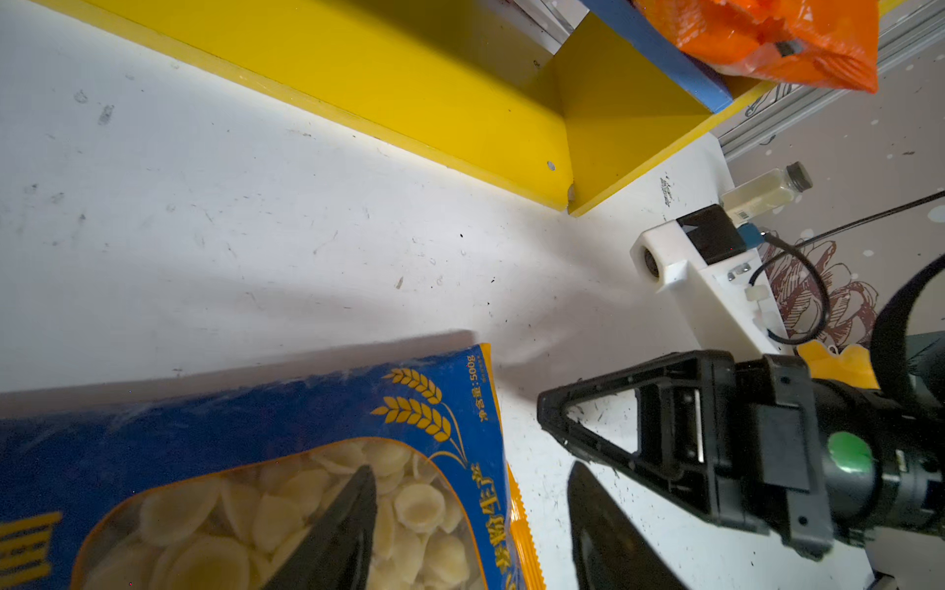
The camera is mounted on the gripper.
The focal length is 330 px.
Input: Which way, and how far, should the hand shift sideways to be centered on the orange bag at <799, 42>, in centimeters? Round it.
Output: Around 15 centimeters right.
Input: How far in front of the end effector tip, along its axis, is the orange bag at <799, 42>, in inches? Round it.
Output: 5 inches.
